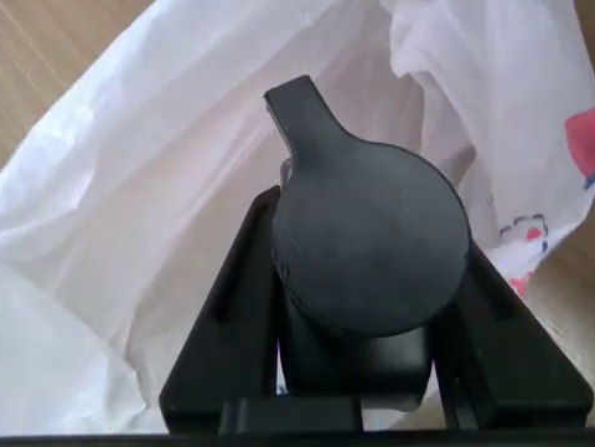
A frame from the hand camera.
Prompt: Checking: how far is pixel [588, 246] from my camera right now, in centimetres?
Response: about 21.9 cm

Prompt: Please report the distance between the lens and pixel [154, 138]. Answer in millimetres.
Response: about 190 mm

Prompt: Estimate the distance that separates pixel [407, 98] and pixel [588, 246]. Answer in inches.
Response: about 5.4 in

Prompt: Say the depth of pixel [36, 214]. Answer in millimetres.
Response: about 185 mm

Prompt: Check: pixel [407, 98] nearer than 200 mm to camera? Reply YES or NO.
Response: NO

